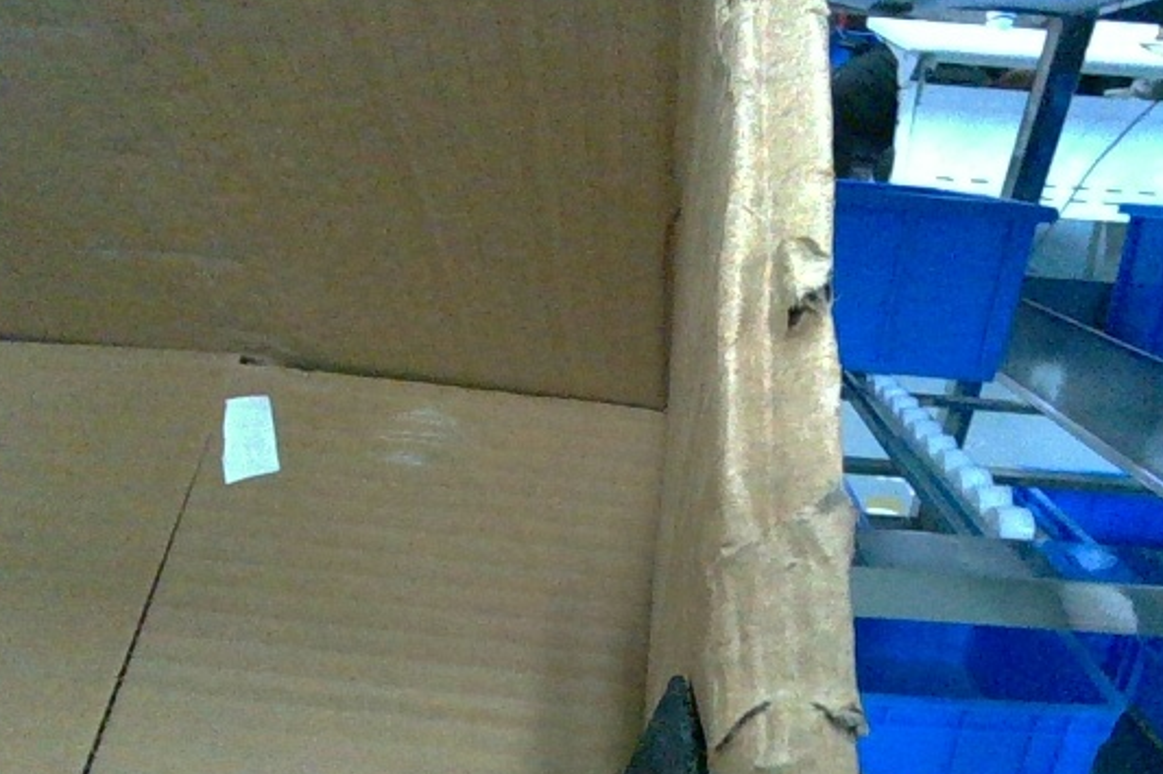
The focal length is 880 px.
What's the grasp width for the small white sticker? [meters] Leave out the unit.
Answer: 0.018
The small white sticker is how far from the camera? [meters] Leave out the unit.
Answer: 0.290
